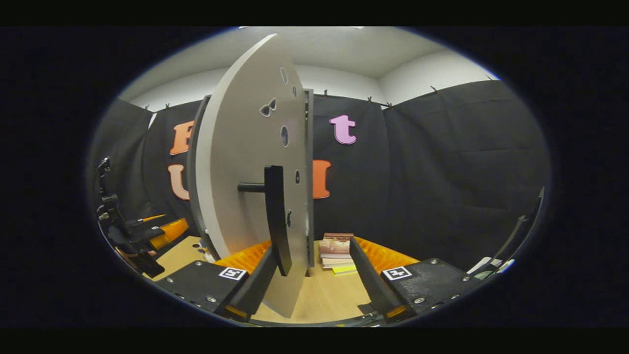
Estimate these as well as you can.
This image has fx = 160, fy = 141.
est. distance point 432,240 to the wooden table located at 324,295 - 27.5 inches.
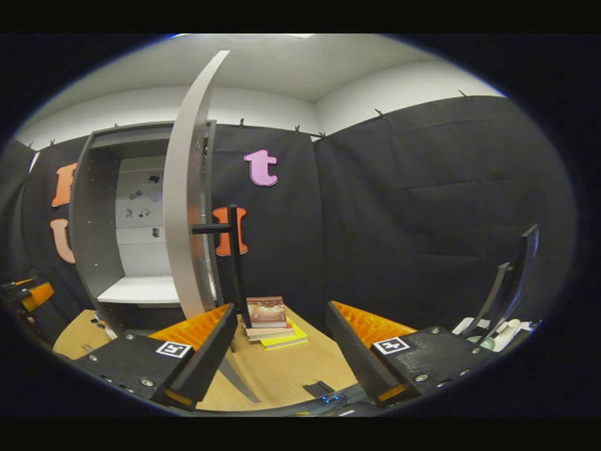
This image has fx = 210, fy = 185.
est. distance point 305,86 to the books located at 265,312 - 90.8 inches.
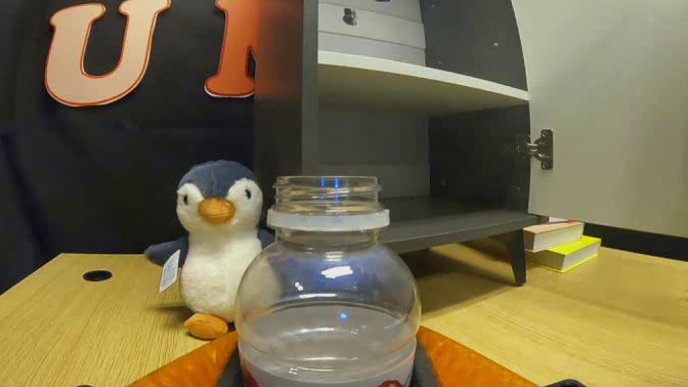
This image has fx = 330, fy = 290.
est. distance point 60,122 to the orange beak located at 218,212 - 22.5 inches.
